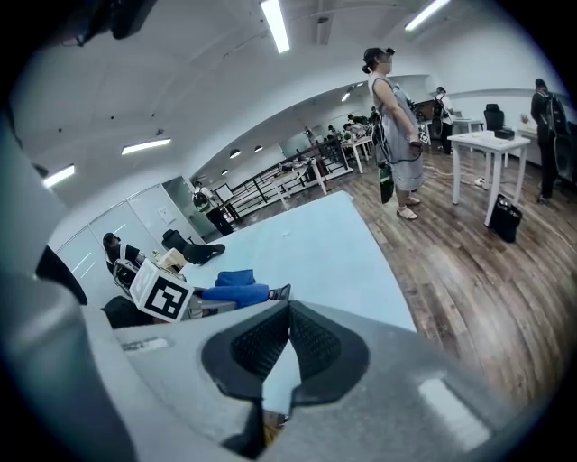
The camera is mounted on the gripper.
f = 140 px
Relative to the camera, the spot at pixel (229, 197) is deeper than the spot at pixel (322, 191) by 0.51 meters.
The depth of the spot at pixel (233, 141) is 3.07 meters.
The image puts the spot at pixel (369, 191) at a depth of 2.04 meters.
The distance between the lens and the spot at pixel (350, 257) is 0.33 meters.
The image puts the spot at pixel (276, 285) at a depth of 0.36 meters.
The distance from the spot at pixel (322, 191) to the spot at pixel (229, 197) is 2.42 meters.
